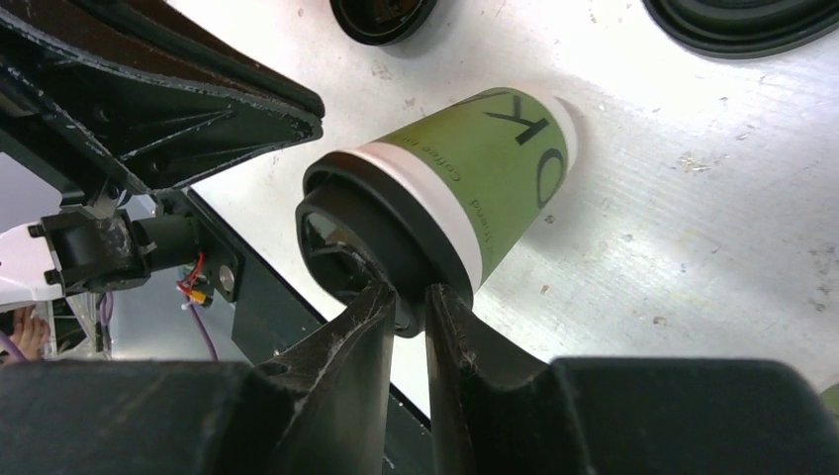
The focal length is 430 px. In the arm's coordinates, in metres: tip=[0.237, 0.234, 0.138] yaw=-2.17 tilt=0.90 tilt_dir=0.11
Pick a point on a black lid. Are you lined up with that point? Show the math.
Black lid: pixel (380, 22)
Where the gripper would land if it went straight down: (407, 289)
Error right in the image ≈ -0.124 m
Error up in the image ≈ 0.126 m
Image right, in the arm's axes = (cos(yaw), sin(yaw)) = (cos(-2.17), sin(-2.17)) = (-0.564, -0.826)
Image up, in the arm's axes = (-sin(yaw), cos(yaw)) = (0.826, -0.564)
Move = error right * image right + error up * image up = -0.124 * (-0.564, -0.826) + 0.126 * (0.826, -0.564) = (0.174, 0.031) m
Target = tip + move = (0.237, 0.234) + (0.174, 0.031) = (0.411, 0.265) m
Length of the move = sqrt(0.174^2 + 0.031^2) = 0.177 m
Lined up (within 0.02 m)? 0.177 >= 0.02, so no
